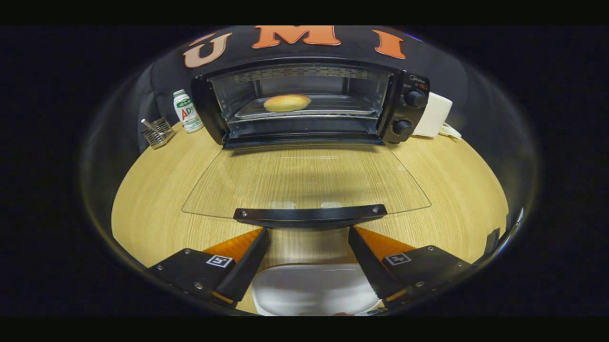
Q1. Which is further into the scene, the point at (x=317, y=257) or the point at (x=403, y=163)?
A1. The point at (x=403, y=163).

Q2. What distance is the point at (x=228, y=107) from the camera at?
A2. 24.6 centimetres.

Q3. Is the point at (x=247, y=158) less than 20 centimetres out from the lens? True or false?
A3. False.

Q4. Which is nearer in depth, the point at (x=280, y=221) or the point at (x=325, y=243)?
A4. The point at (x=280, y=221).

